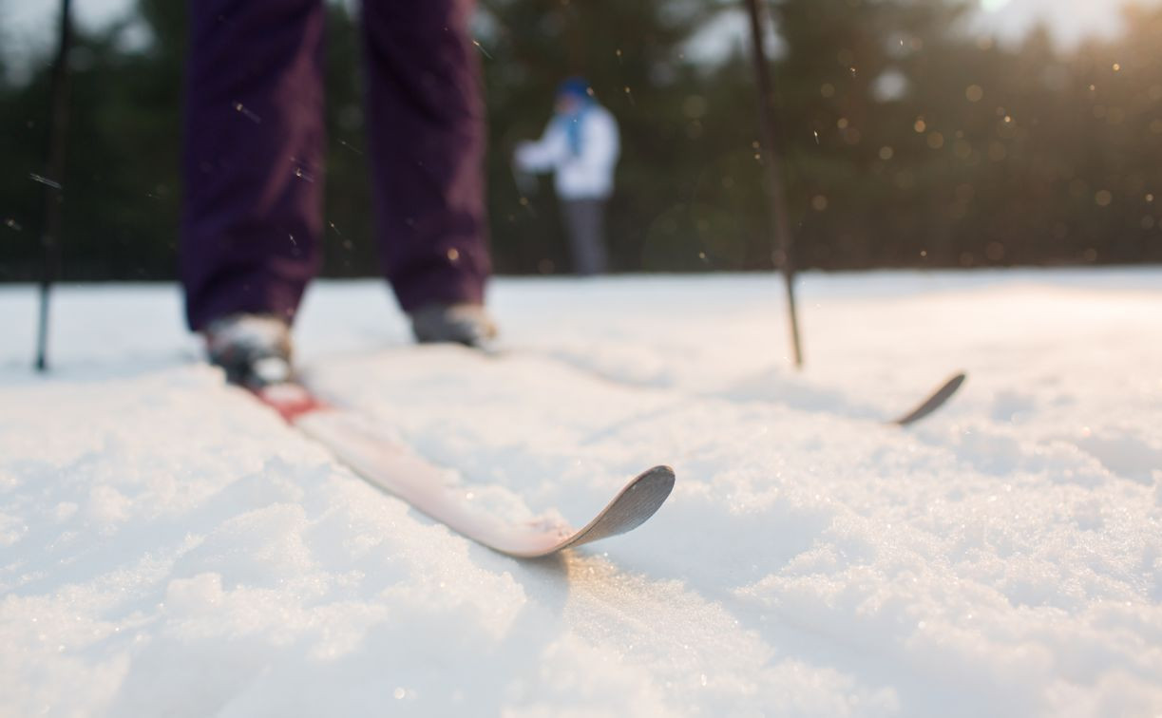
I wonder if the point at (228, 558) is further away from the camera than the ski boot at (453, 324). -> No.
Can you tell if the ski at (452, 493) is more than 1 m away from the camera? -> Yes.
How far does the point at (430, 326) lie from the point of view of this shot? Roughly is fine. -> 1.9 m.
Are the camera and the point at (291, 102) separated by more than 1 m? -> Yes.
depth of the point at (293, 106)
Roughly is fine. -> 1.8 m.
